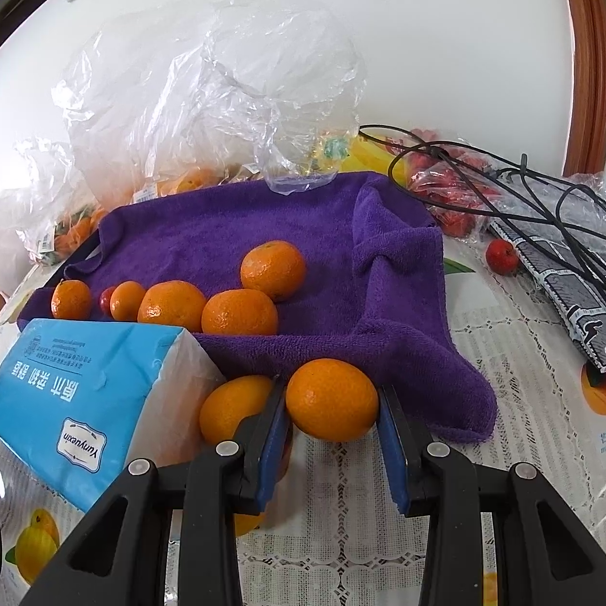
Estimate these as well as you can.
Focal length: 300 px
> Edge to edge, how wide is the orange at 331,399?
3.4 centimeters
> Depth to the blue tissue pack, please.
8.1 centimeters
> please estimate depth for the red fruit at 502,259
19.6 centimeters
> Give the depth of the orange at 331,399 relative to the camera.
9.9 centimeters
